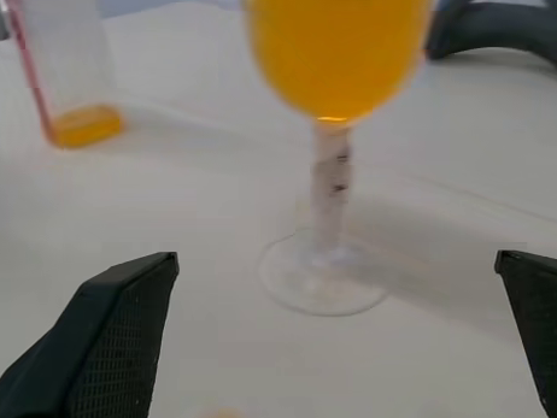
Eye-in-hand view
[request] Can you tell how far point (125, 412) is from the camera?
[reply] 7.2 centimeters or so.
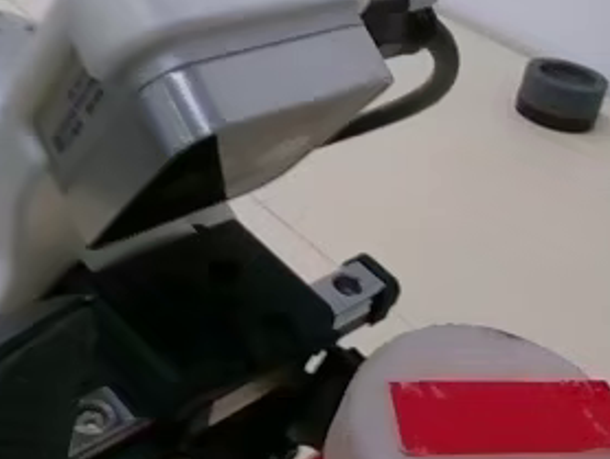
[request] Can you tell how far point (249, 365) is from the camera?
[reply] 14.1 centimeters or so.
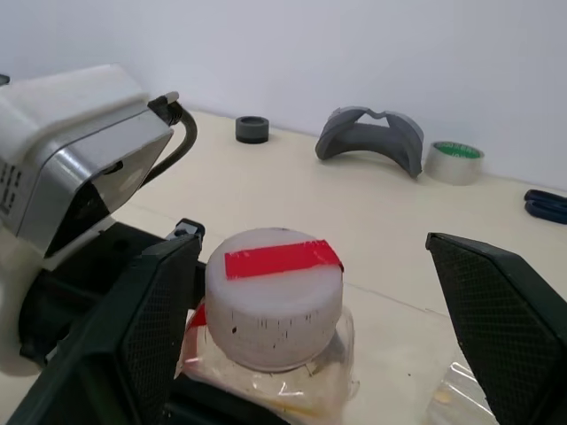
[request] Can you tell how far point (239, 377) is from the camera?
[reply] 10.8 centimeters or so.
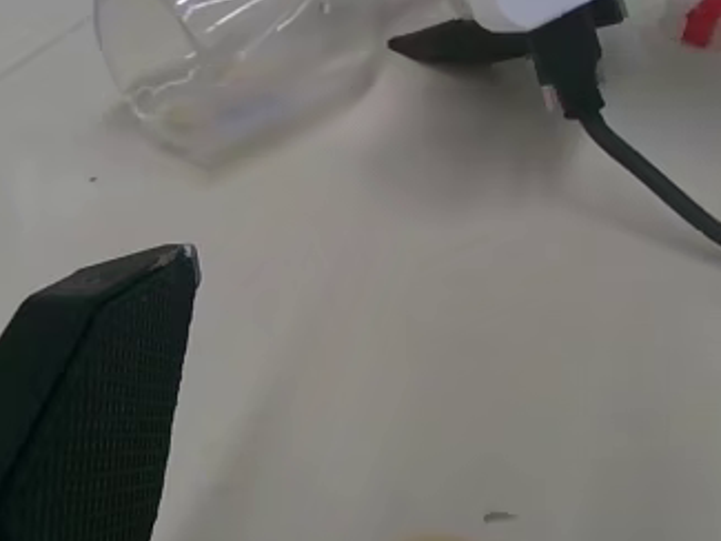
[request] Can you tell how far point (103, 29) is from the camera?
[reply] 26.8 centimeters or so.
